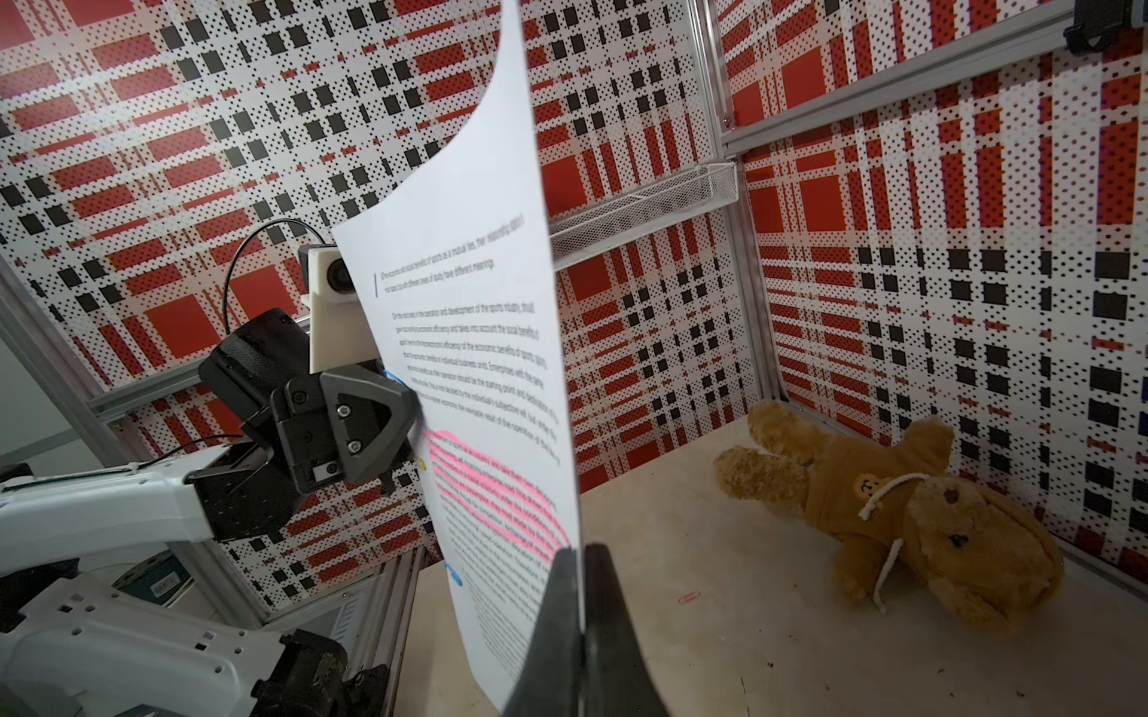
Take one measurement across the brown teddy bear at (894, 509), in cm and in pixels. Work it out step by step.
Real span ≈ 18.7 cm
Edge pixels: (837, 576), (952, 443)
Span in the image = sqrt((952 - 837)^2 + (576 - 443)^2) = 176 px
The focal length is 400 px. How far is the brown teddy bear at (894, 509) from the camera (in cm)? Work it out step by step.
Distance from the camera = focal length * real span / span in the image = 400 * 18.7 / 176 = 42.5 cm
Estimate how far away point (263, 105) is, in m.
0.540
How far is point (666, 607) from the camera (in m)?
0.490
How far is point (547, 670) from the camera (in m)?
0.064
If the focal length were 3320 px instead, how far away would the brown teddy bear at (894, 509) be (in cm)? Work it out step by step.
Distance from the camera = focal length * real span / span in the image = 3320 * 18.7 / 176 = 352.8 cm
